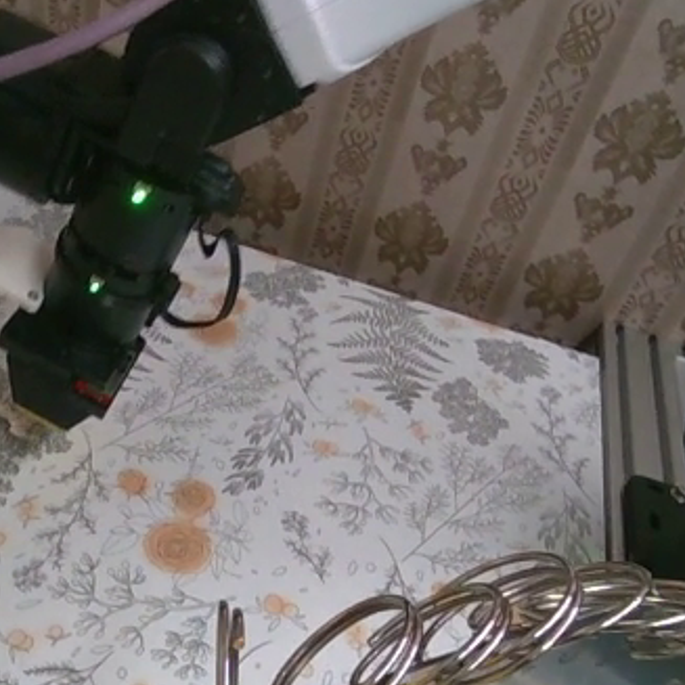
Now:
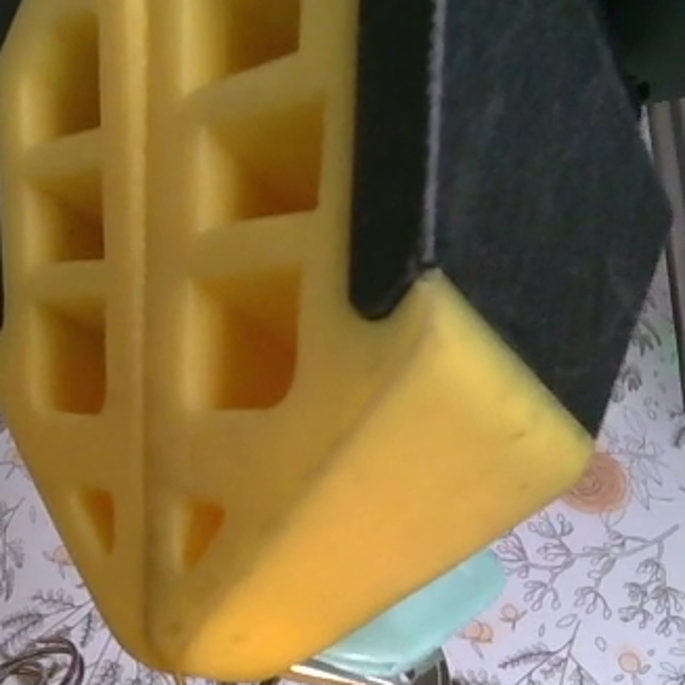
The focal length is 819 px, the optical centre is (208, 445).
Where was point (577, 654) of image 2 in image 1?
out of view
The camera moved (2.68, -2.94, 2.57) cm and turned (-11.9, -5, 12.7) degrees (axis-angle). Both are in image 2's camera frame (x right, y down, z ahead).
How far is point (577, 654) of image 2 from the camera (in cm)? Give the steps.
Same point in image 1: out of view, so can't triangulate
Depth by eye ≈ 37.1 cm
